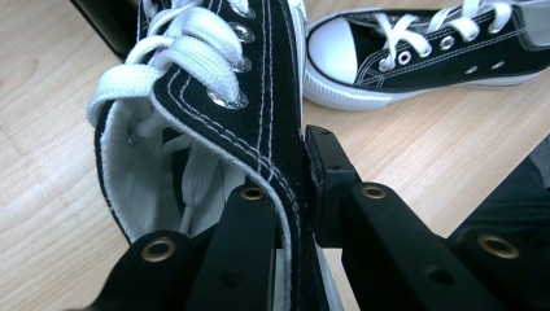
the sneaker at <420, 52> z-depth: 22 centimeters.
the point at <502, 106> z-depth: 28 centimeters.
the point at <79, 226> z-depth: 23 centimeters.
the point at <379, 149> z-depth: 26 centimeters.
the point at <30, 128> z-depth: 24 centimeters.
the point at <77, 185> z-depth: 23 centimeters.
